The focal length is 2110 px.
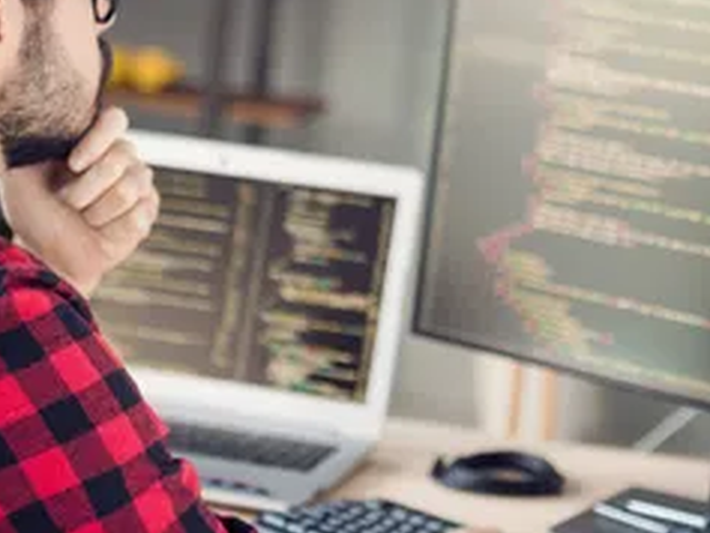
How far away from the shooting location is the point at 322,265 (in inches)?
78.8

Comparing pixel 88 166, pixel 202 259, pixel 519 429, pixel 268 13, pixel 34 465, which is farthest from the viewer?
pixel 268 13

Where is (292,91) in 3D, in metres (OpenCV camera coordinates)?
(-0.15, -0.42, 5.01)

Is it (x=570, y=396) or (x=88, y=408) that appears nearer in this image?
(x=88, y=408)

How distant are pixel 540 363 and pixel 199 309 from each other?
0.34 meters

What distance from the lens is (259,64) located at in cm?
481

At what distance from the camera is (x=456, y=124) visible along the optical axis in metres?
1.92

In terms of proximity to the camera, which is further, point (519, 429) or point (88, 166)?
point (519, 429)

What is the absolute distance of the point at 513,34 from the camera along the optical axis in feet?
6.20

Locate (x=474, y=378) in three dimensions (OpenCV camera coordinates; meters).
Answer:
(0.28, 0.26, 4.97)

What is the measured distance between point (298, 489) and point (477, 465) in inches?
8.0

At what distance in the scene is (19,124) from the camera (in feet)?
4.49

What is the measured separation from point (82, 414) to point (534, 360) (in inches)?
32.9

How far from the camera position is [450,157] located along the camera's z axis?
193cm

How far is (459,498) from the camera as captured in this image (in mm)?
1897

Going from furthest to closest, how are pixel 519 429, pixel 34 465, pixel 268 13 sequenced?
1. pixel 268 13
2. pixel 519 429
3. pixel 34 465

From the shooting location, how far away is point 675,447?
3.92m

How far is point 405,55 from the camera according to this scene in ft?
16.3

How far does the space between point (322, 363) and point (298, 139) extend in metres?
3.08

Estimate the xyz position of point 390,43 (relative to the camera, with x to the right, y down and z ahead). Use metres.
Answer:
(0.08, -0.52, 4.96)

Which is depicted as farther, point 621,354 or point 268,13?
point 268,13

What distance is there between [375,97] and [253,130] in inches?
12.1

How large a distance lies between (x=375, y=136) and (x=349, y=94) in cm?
12
